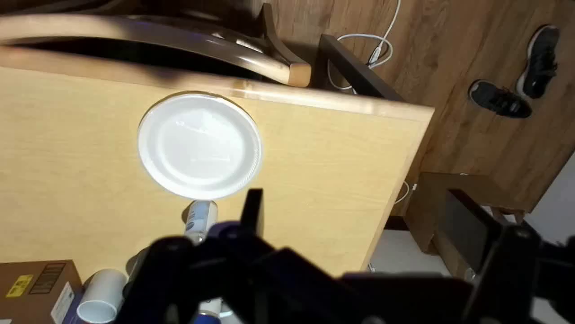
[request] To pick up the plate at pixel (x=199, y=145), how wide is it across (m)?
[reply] It's about 0.222 m across.
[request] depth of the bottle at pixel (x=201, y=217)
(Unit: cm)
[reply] Its depth is about 62.6 cm.
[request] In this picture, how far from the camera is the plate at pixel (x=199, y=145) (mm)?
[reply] Its depth is about 607 mm.
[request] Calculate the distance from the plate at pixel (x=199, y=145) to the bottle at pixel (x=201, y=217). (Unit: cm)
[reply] About 13.8 cm, straight-line.
